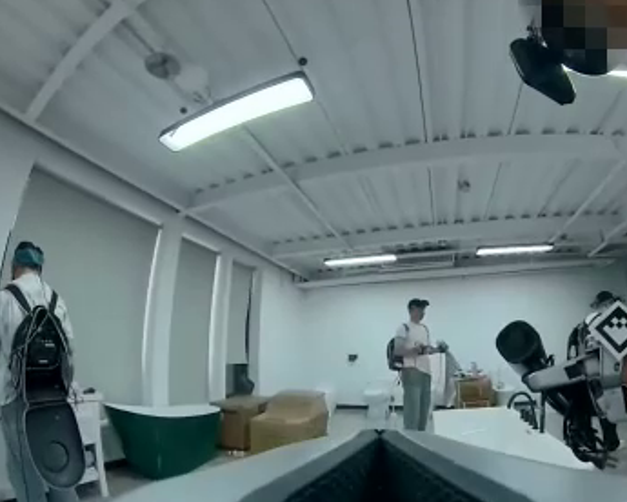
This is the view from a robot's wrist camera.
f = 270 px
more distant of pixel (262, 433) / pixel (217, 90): Pixel (262, 433).
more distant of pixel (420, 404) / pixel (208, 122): Pixel (420, 404).
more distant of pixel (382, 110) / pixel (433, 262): Pixel (433, 262).
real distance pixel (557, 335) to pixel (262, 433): 4.91 m.
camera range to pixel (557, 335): 3.41 m.
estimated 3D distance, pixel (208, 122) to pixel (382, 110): 1.24 m.
